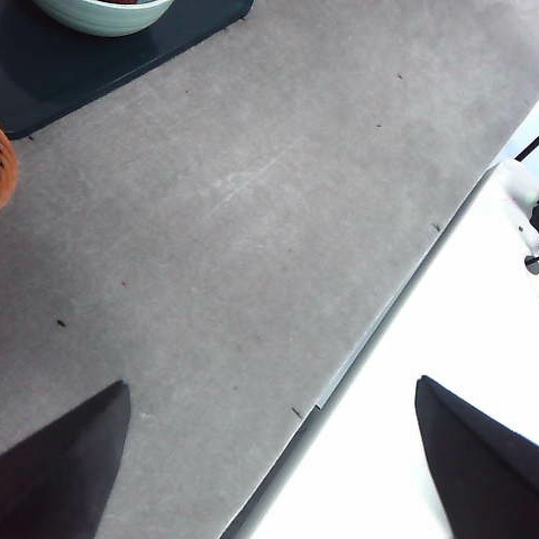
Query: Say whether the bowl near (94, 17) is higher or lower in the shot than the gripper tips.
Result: higher
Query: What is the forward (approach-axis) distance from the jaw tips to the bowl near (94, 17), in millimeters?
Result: ~254 millimeters
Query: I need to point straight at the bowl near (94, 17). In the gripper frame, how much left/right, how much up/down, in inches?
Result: left 4.5 inches, up 4.2 inches
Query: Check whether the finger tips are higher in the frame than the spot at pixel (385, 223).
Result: no
